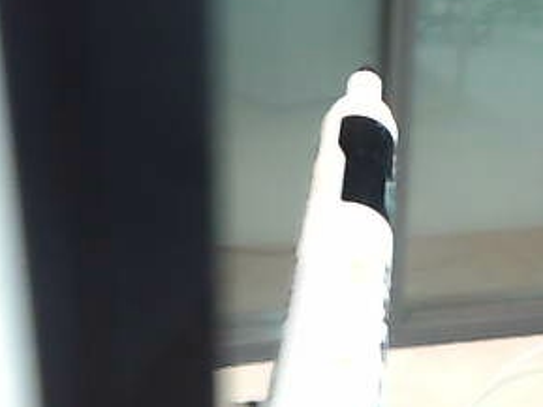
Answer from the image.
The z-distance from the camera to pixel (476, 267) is 1970mm.
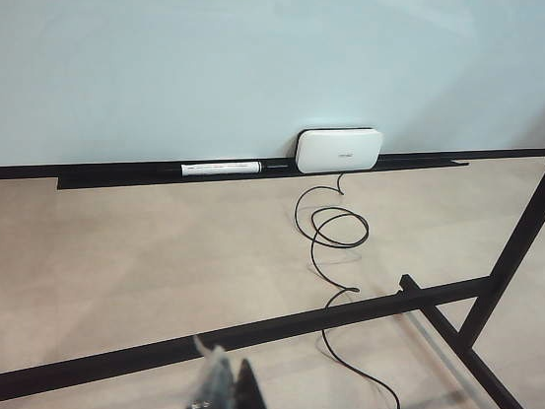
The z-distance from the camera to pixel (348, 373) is 1183mm.
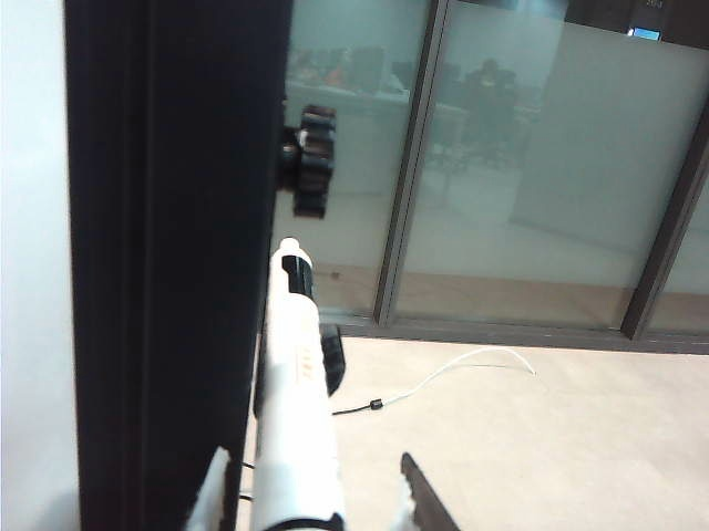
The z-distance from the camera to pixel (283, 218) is 1730mm.
